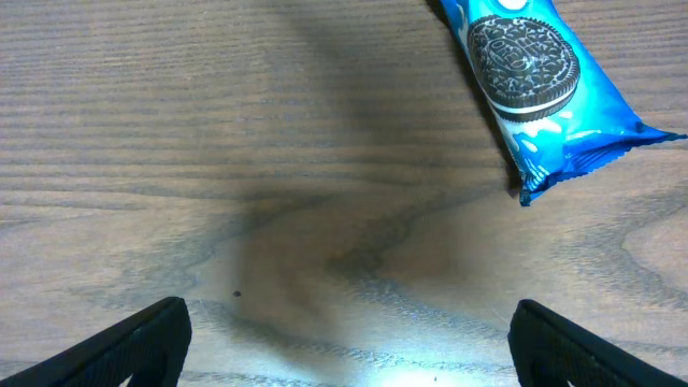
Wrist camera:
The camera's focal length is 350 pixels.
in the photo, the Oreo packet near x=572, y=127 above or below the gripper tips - Above.
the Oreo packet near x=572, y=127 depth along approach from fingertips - 5.6 cm.
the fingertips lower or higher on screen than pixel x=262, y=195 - Lower.
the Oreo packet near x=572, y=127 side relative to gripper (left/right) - Right.
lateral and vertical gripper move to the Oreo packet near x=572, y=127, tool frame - Right: 8.4 cm / up: 3.8 cm.
